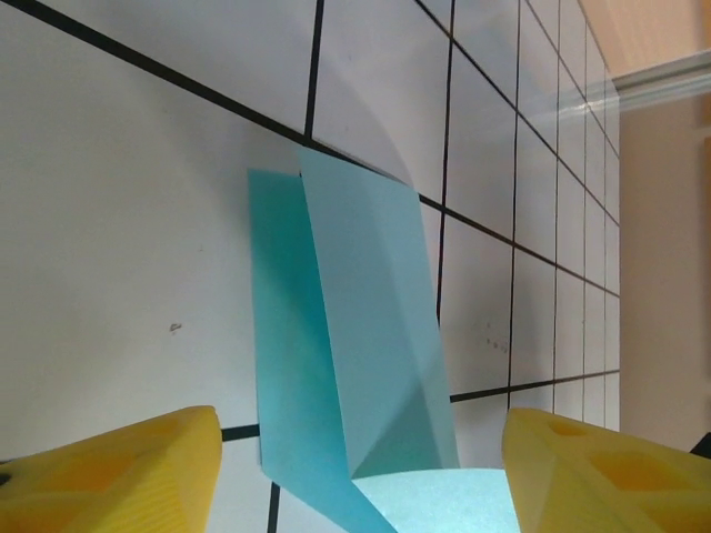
* **3D dist point (218, 375) to point (26, 159):** 73 millimetres
* **closer one (point (62, 126), point (623, 280)):** Point (62, 126)
* **3D dist point (623, 280) to point (426, 110):** 568 millimetres
